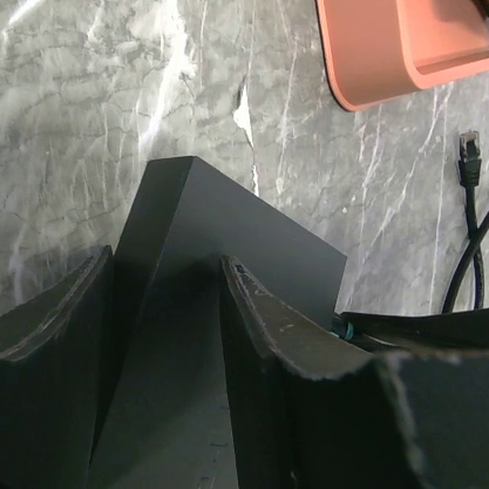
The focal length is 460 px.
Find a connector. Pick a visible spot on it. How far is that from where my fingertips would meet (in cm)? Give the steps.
Where the fingertips would meet: at (167, 265), depth ≈ 14.9 cm
Connector: at (470, 160), depth ≈ 35.5 cm
Forward = object depth - fingertip depth = 35.5 - 14.9 = 20.6 cm
Right of the fingertips ≈ 22.8 cm
Down from the fingertips ≈ -5.7 cm
Distance = √(forward² + right² + down²) = √(20.6² + 22.8² + (-5.7)²) = 31.3 cm
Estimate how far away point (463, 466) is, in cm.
2.9
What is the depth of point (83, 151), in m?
0.15
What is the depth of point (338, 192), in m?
0.24
